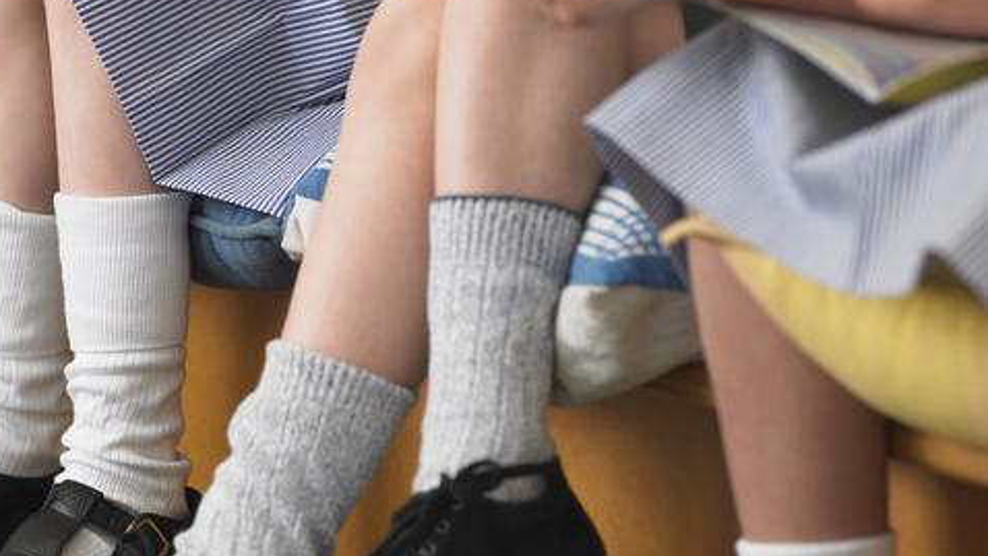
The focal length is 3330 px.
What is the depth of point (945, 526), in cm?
147.9
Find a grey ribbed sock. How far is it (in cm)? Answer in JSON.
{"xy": [492, 333], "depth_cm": 146.7}
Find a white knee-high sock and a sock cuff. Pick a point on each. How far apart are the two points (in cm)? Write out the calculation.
White knee-high sock: pixel (127, 346), depth ≈ 170.9 cm
Sock cuff: pixel (503, 230), depth ≈ 146.5 cm
Gap across the image ≈ 18.6 cm
Depth gap = 170.9 − 146.5 = 24.4 cm
Distance = √(gap across the image² + depth gap²) = √(18.6² + 24.4²) = 30.7 cm
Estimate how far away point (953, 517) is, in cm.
147.3
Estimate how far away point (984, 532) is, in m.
1.456
